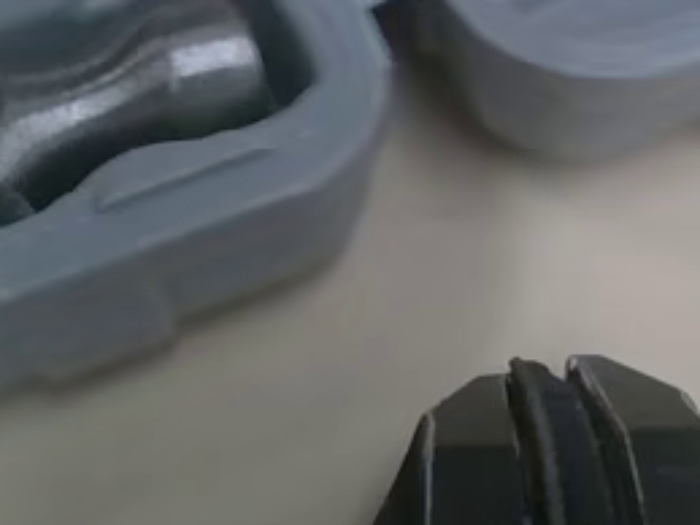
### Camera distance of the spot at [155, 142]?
Approximately 10.6cm

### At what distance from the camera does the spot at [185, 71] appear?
Approximately 10.6cm

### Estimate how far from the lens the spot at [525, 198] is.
Approximately 11.4cm

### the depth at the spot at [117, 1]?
Approximately 11.8cm

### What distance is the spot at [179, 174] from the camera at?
Approximately 9.5cm

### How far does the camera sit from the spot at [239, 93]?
Approximately 10.6cm

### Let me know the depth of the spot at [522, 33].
Approximately 10.4cm

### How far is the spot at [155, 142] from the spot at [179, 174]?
Approximately 1.2cm

